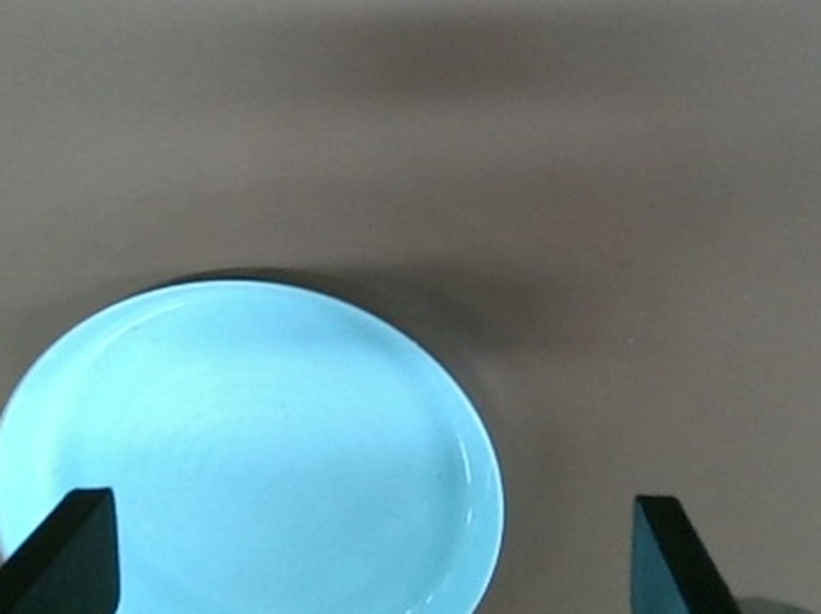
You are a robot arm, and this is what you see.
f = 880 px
Could you tell me how far to the left or right the plate located at (x=302, y=472) is from the fingers?
Answer: Best guess: 4.0 centimetres to the left.
Along the gripper's pointing direction, how far is the fingertip plane from the plate located at (x=302, y=472)?
Answer: Around 16.2 centimetres forward.
